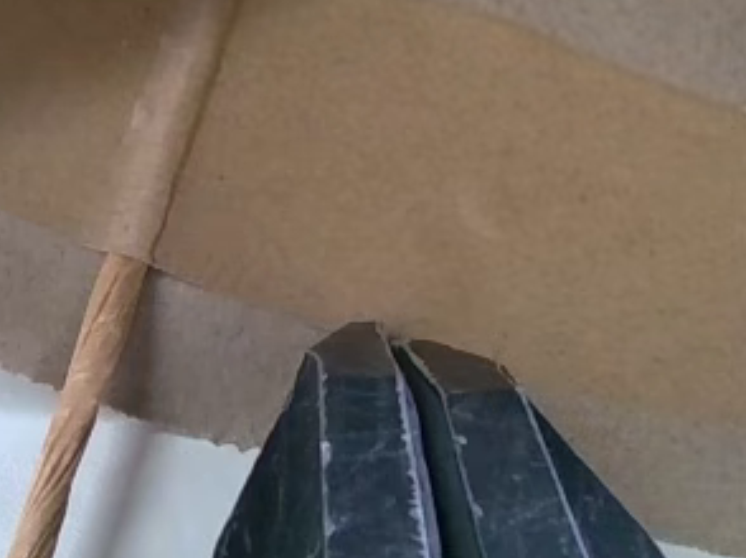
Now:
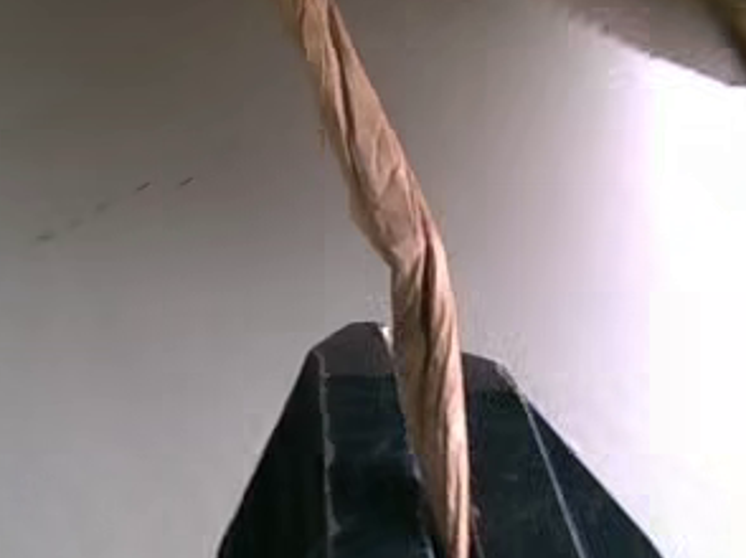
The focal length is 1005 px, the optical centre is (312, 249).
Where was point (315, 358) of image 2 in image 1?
on the gripper
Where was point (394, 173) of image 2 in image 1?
moved
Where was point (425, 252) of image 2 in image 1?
moved
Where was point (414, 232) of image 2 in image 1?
moved
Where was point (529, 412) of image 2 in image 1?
on the gripper
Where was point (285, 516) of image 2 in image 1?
on the gripper
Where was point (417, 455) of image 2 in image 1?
on the gripper
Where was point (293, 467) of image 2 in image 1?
on the gripper
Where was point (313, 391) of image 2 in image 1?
on the gripper
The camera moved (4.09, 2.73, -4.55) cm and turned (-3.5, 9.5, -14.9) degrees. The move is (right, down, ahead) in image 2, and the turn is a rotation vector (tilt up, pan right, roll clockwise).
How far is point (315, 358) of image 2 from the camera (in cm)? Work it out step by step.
In image 1: it moves with the camera, so can't triangulate
Depth ≈ 8.0 cm
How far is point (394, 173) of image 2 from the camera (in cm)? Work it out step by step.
In image 1: it moved, so can't triangulate
Depth ≈ 7.8 cm
